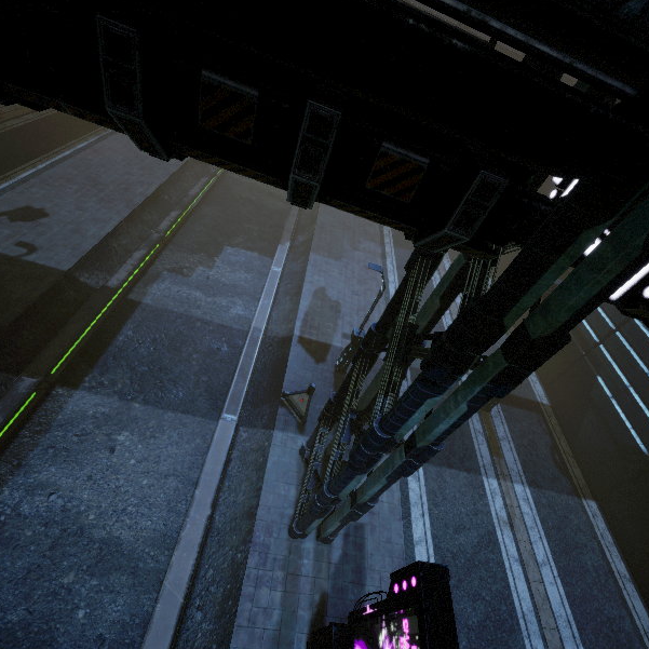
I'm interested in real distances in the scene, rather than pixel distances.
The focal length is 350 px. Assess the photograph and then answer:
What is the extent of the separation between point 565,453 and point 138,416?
1920 centimetres

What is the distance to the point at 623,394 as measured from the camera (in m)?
15.1

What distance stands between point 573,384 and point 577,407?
1.22 m

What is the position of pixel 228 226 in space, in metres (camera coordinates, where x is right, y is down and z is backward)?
(-6.34, -6.51, -23.15)

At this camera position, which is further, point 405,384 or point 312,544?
point 405,384

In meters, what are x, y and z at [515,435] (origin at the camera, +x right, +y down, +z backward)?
(9.21, 5.35, -16.34)

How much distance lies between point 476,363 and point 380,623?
16.4ft

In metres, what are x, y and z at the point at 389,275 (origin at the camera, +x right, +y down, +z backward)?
(4.33, -3.25, -22.98)

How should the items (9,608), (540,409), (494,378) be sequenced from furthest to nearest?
(540,409) > (9,608) > (494,378)

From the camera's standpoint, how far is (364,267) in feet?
74.7

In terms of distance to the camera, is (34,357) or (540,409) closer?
(34,357)

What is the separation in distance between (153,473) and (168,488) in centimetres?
74

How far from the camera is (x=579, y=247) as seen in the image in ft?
11.2

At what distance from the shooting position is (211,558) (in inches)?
407

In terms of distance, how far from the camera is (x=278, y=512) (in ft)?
35.7

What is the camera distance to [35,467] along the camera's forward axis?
10771 mm

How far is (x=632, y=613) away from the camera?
12.0m

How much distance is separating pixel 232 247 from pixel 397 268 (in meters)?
11.1

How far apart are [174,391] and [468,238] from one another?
13538 millimetres

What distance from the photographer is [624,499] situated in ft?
46.0

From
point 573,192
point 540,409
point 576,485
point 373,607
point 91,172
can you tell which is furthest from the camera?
point 91,172

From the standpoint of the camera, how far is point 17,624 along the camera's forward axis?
8.44 m

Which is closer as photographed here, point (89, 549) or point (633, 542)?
point (89, 549)
